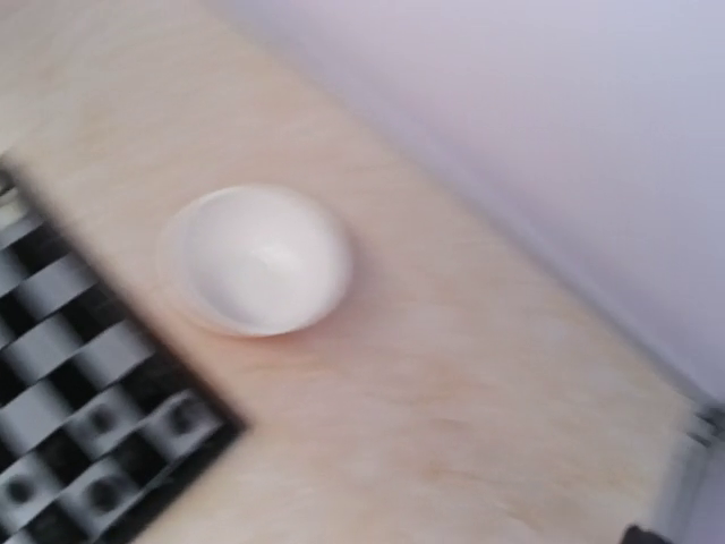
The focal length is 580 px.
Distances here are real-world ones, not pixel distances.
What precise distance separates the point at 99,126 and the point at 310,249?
0.22 m

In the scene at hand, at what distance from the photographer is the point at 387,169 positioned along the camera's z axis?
1.790 feet

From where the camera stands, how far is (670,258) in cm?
49.1

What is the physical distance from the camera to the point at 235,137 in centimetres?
50.5

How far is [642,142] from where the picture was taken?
448 millimetres

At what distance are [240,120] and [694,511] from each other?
0.55 m

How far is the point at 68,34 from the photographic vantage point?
50.9 cm

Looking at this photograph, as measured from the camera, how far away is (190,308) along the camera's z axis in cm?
40.4

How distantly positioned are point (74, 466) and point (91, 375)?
58 mm

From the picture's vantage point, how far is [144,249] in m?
0.42

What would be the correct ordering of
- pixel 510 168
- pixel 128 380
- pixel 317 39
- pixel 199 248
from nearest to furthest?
pixel 128 380, pixel 199 248, pixel 510 168, pixel 317 39

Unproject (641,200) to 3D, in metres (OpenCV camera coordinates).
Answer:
(0.251, -0.064, 0.477)

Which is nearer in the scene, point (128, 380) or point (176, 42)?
point (128, 380)

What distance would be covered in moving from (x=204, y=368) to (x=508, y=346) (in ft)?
0.82

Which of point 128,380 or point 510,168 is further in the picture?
point 510,168

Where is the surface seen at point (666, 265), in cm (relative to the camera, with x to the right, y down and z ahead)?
(28.6, -0.6, 49.6)

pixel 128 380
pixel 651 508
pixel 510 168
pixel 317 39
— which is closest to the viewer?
pixel 128 380

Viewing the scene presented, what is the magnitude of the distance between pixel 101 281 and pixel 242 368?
115mm

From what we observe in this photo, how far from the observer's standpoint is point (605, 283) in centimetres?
54.8

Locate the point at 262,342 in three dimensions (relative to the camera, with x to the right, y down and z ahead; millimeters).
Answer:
(-68, 50, 409)

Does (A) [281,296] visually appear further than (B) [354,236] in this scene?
No

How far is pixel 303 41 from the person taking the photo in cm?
60.5

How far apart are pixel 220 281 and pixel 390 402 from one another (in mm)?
151
